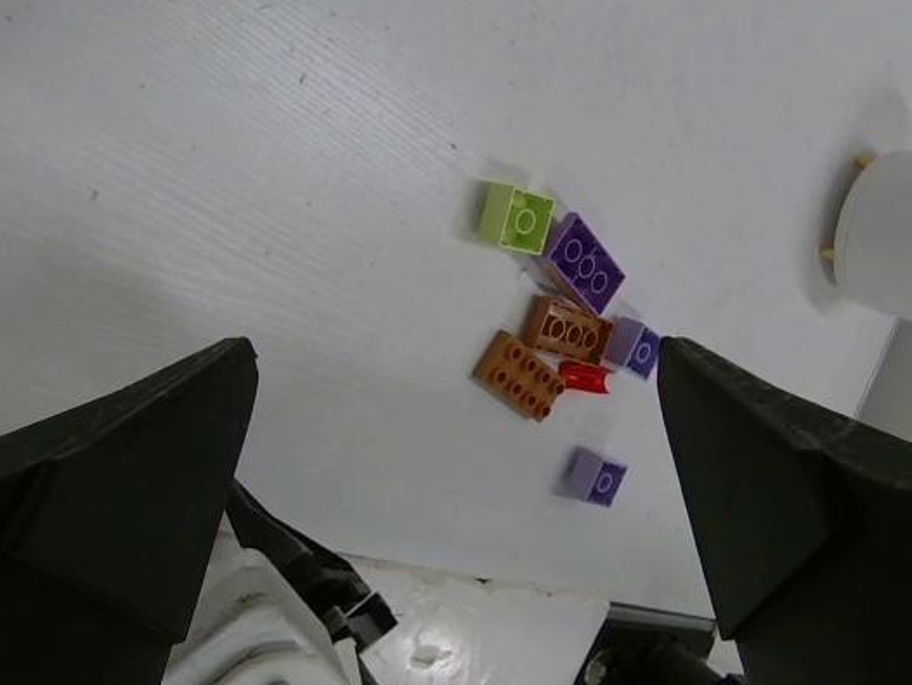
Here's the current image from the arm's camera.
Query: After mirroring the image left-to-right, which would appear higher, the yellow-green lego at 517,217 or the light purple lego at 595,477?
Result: the yellow-green lego
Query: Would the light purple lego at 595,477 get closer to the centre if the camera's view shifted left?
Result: no
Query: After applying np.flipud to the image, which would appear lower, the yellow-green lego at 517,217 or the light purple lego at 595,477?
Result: the yellow-green lego
